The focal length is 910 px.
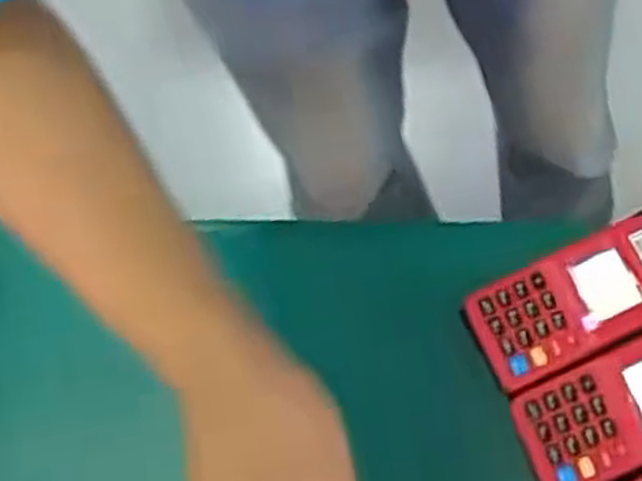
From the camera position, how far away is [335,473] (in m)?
0.332

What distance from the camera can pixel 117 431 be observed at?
0.761 meters

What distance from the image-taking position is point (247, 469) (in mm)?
327

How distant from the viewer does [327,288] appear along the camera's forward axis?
61.2 centimetres

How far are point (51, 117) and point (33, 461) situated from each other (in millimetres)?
358

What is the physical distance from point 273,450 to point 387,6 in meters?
0.442

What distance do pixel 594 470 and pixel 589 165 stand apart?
0.462 m

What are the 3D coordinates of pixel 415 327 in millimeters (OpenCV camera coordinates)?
(64, 58, 611)

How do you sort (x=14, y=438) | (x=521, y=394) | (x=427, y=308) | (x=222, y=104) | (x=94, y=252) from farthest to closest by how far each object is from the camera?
(x=222, y=104)
(x=14, y=438)
(x=427, y=308)
(x=521, y=394)
(x=94, y=252)

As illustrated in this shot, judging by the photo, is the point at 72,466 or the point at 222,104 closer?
the point at 72,466

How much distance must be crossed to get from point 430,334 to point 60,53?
0.296 m

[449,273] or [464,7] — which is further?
[464,7]

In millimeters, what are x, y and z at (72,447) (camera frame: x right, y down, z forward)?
(-174, 149, 730)

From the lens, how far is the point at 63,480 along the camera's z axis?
714 millimetres

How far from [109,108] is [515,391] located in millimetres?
264

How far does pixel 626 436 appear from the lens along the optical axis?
1.592ft

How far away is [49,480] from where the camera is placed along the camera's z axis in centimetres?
70.6

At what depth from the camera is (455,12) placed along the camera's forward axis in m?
0.790

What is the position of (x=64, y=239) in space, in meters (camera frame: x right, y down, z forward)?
(-0.099, -0.002, 0.390)

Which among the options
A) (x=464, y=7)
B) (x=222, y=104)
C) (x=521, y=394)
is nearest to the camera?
(x=521, y=394)

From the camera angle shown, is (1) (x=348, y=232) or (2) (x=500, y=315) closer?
(2) (x=500, y=315)

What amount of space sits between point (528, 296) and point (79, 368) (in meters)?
0.387

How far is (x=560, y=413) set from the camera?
0.497 m
